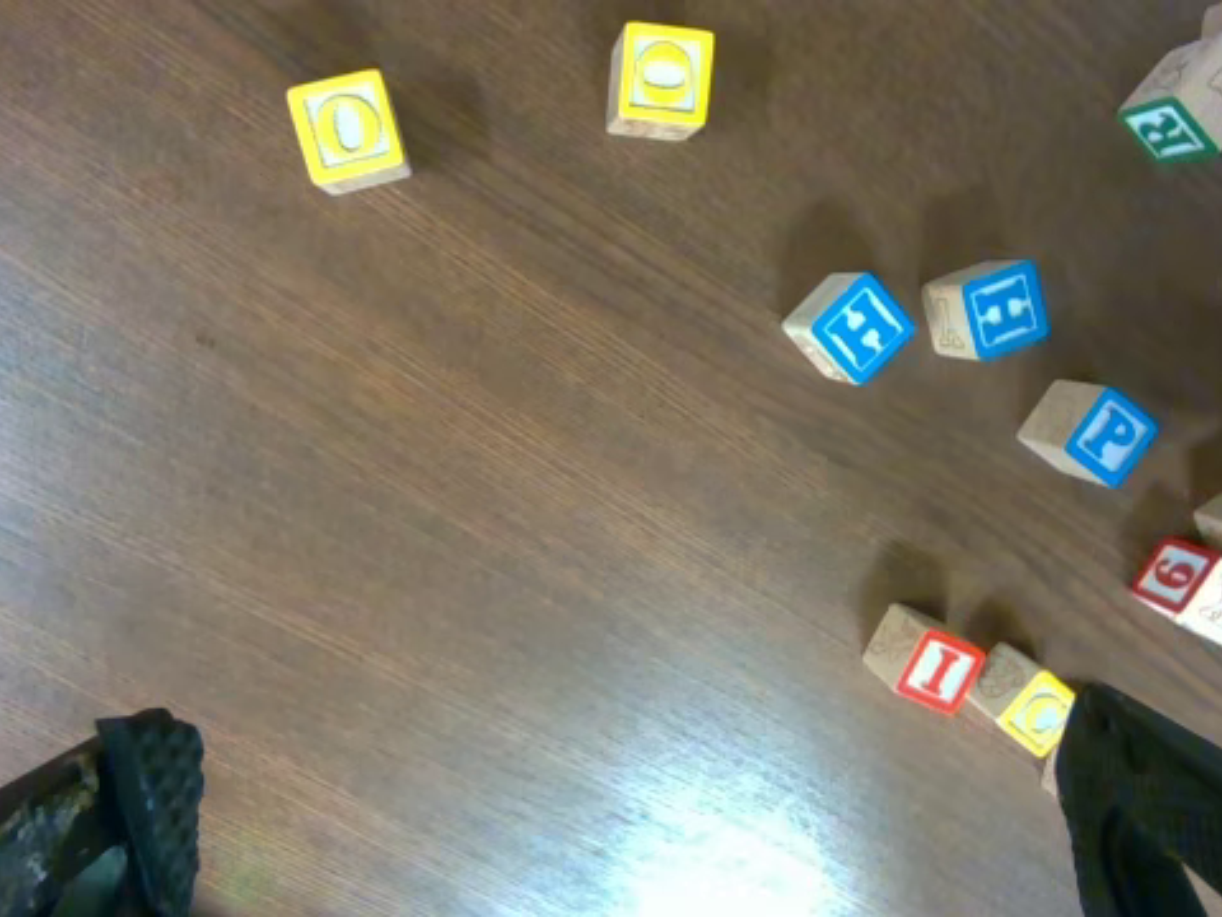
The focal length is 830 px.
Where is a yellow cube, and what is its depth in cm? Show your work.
Pixel: (344, 123)
Edges: (302, 145), (395, 120)
Apparent span = √((395 - 302)² + (145 - 120)²) = 96 px
Physical span ≈ 3.1 cm
Depth = focal length × physical span / apparent span = 830 × 3.1 / 96 = 26.8 cm
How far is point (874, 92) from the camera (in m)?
0.314
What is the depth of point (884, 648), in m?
0.347
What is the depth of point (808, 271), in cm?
32.3
